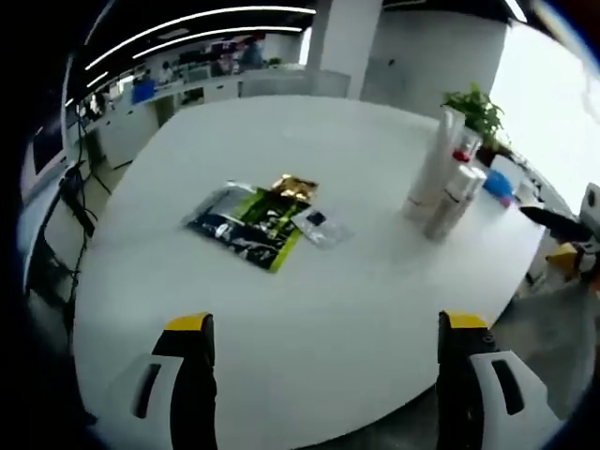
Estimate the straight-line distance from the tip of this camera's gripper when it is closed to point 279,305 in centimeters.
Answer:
7.5

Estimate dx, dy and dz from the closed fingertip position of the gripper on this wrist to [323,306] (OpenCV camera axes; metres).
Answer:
(0.007, 0.026, 0.067)

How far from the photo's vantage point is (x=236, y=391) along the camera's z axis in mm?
120

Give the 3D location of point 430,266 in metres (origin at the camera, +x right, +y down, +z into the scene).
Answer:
(0.154, 0.050, 0.242)

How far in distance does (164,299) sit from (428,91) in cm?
303.4

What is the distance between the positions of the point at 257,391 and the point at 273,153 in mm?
400

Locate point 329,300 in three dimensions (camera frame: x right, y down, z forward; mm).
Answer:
(10, 72, 197)

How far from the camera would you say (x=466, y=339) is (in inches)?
2.39

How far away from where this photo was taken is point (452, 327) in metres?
0.071

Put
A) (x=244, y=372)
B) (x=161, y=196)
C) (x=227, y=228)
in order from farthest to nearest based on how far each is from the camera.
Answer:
(x=161, y=196)
(x=227, y=228)
(x=244, y=372)

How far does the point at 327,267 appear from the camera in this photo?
22.4 cm

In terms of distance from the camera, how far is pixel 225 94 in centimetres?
158.0

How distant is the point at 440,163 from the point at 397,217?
0.366 ft

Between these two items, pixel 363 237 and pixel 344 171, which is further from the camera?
pixel 344 171

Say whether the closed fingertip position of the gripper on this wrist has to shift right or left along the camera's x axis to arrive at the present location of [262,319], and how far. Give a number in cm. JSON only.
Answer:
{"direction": "left", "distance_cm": 5.2}

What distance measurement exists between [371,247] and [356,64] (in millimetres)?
2888

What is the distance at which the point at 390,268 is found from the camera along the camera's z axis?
0.233 m

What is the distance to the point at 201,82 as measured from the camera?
1.559m

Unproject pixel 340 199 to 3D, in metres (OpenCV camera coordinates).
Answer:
(0.034, -0.050, 0.309)

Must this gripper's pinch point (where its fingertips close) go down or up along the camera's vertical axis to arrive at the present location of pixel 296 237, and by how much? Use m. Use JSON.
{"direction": "up", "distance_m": 0.042}

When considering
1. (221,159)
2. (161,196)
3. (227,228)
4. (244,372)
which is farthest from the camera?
(221,159)

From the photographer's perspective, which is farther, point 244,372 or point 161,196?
point 161,196

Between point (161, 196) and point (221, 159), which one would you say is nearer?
point (161, 196)

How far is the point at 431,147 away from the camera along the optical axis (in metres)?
0.214

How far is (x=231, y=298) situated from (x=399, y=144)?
0.597 metres

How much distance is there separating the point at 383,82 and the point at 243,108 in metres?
2.876

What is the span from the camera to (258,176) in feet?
1.057
